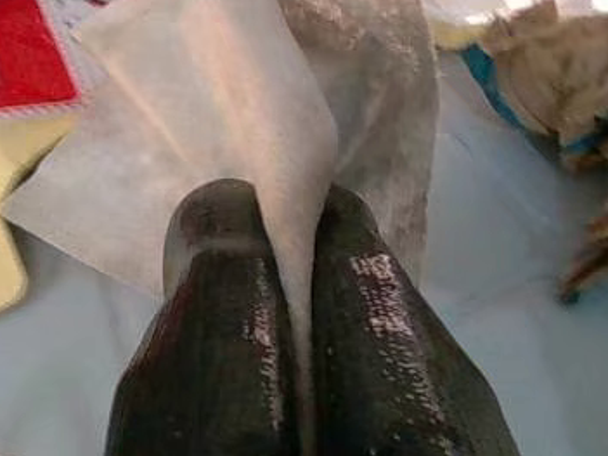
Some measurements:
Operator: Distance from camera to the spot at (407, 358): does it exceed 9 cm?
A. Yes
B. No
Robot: B
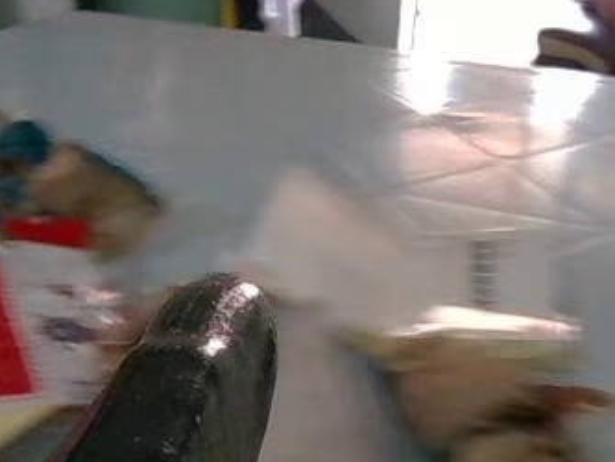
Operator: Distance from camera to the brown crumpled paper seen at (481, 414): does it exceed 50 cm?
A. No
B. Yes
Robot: A
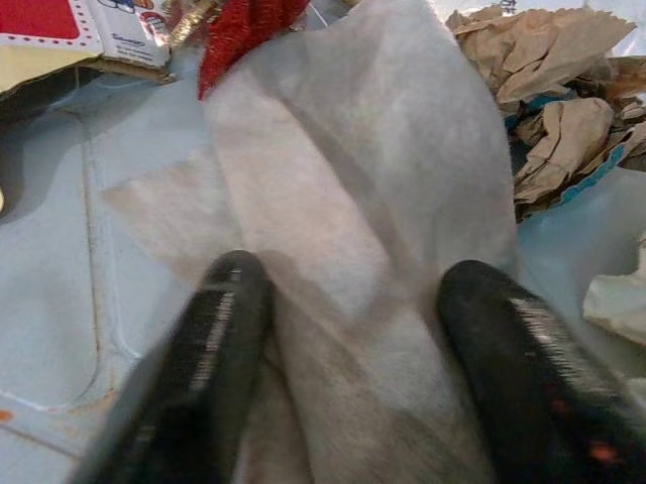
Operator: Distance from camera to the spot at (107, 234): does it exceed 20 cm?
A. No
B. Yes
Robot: A
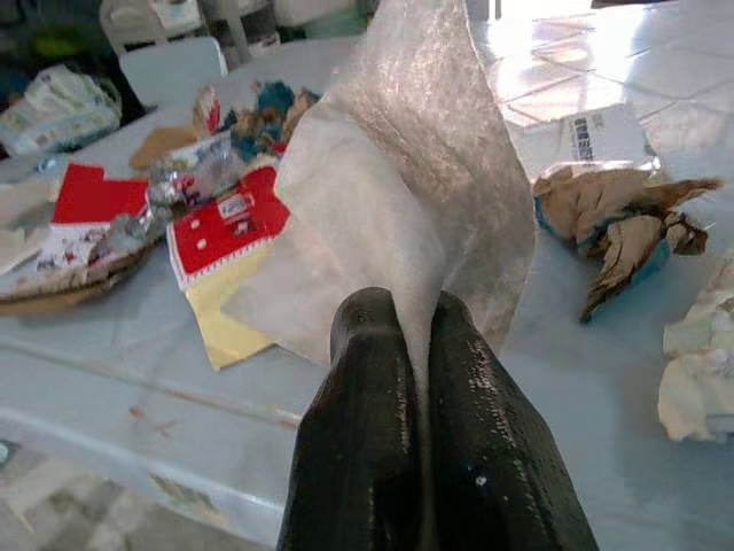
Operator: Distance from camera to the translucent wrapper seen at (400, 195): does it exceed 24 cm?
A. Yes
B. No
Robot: B
